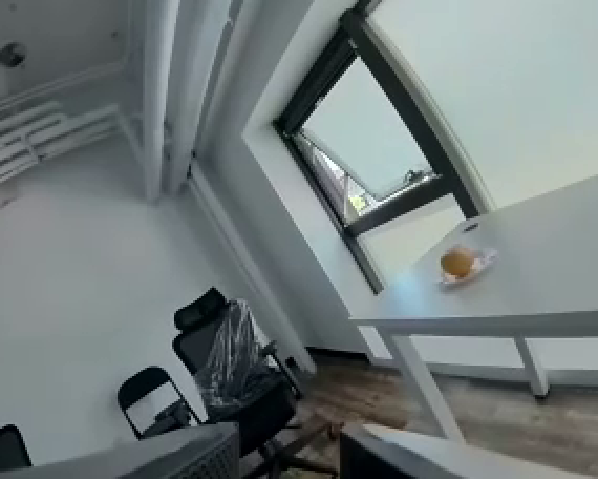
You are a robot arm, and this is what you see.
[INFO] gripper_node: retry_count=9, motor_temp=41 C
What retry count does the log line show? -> The log line shows a retry count of 9.
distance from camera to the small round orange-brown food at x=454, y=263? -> approximately 0.63m
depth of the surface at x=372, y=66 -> approximately 1.35m
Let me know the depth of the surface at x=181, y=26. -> approximately 1.23m
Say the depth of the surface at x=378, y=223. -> approximately 1.83m
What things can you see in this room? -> There are some black chairs, a white table with a round orange-brown item on it, a dark-framed window, and white pipes along the wall and ceiling.
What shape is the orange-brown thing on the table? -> Roughly round.
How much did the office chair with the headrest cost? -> Can't tell from the photo.
